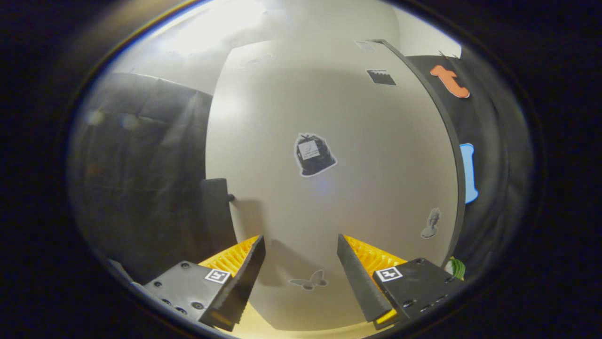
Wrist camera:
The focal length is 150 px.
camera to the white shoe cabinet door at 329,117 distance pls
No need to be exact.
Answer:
~7 in
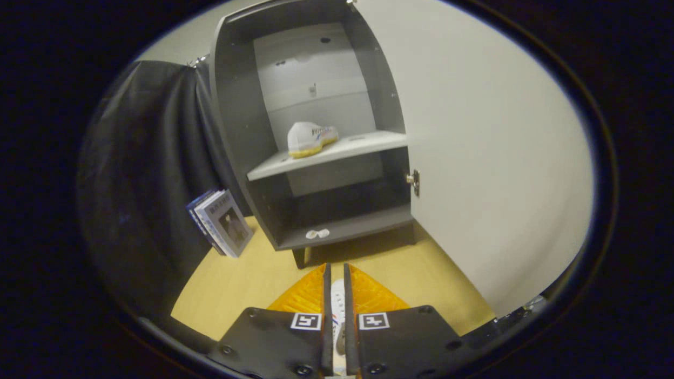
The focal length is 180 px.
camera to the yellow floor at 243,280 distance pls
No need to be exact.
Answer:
~16 in
